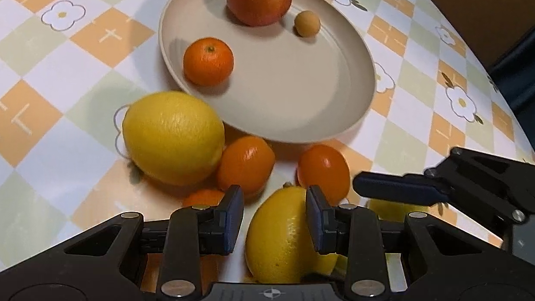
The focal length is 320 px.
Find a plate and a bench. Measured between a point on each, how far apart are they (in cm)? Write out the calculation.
Plate: pixel (280, 102), depth ≈ 26.6 cm
Bench: pixel (42, 67), depth ≈ 20.7 cm
Offset in the image plane ≈ 19.0 cm
Depth offset = 26.6 − 20.7 = 5.9 cm
Total distance = √(offset in the image plane² + depth offset²) = √(19.0² + 5.9²) = 19.9 cm
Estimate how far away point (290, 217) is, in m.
0.15
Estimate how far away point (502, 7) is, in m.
0.67
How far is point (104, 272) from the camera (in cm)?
6.1
